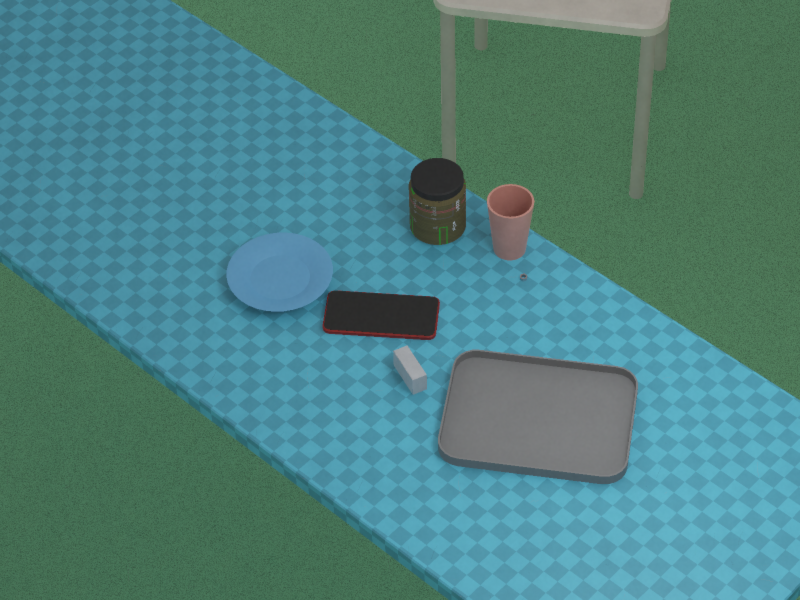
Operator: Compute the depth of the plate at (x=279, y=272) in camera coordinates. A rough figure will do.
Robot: 10 feet
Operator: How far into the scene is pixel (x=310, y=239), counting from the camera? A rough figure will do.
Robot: 10 feet
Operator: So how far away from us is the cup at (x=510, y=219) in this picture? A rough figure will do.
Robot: 10 feet
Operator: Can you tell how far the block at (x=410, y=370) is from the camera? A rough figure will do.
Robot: 10 feet
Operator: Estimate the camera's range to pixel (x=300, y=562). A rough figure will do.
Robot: 13 feet
